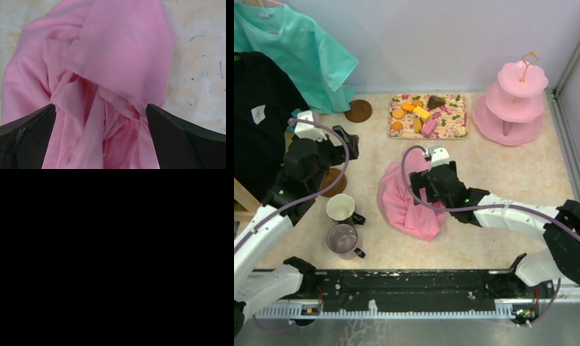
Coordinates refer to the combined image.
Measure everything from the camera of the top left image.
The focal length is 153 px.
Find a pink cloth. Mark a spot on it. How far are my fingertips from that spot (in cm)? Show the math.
Where the fingertips would meet: at (101, 106), depth ≈ 14.9 cm
Pink cloth: at (97, 53), depth ≈ 17.4 cm
Forward = object depth - fingertip depth = 17.4 - 14.9 = 2.5 cm
Right of the fingertips ≈ -0.6 cm
Down from the fingertips ≈ -5.8 cm
Total distance = √(forward² + right² + down²) = √(2.5² + (-0.6)² + (-5.8)²) = 6.3 cm
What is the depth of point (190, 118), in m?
0.203
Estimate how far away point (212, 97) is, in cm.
20.1
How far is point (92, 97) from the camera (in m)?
0.186
